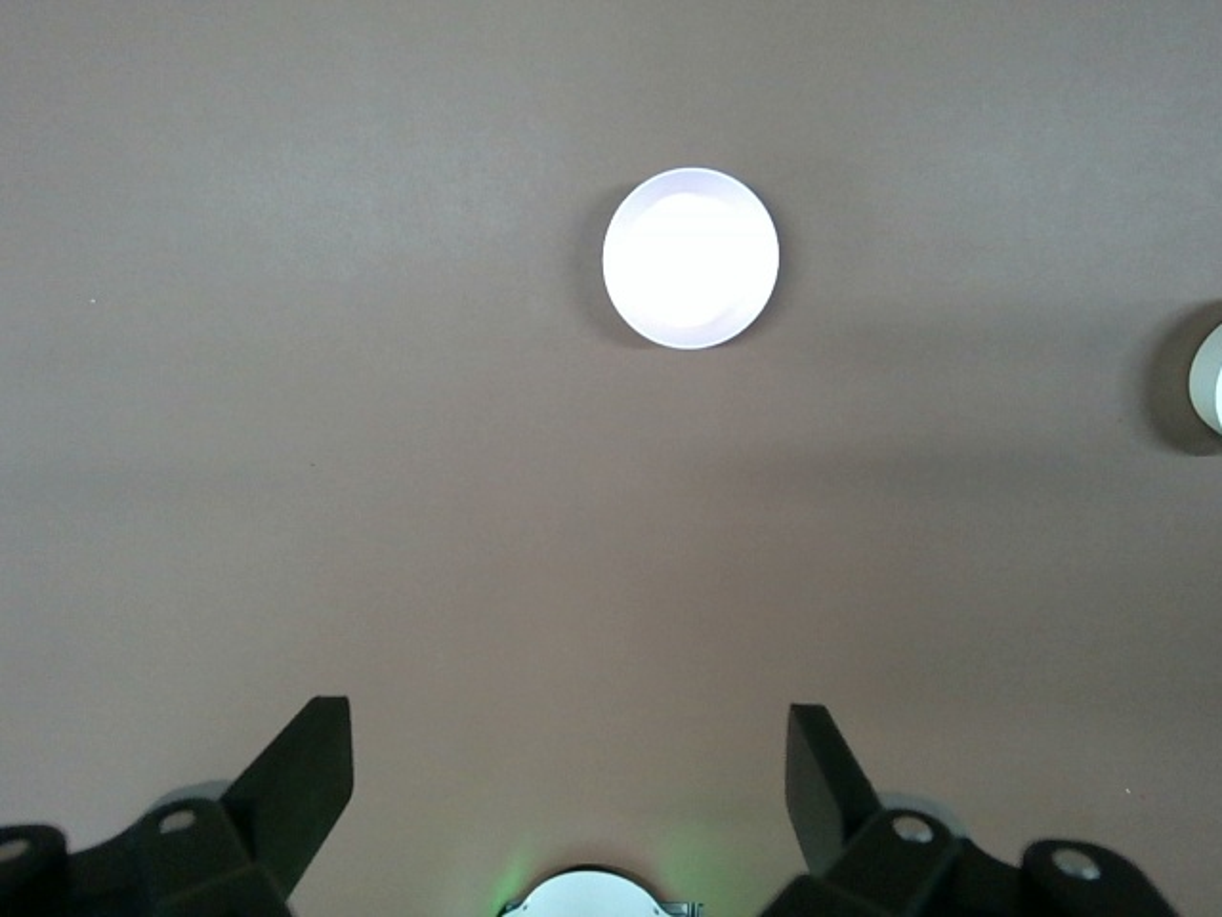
<question>Set the gripper width for the white bowl at (690, 249): how wide is it? Answer in inches. No need to be exact.</question>
<answer>approximately 5 in</answer>
<question>What distance separates the white bowl at (690, 249) from the camera? Answer in inches. No need to be exact.</question>
<answer>approximately 21 in</answer>
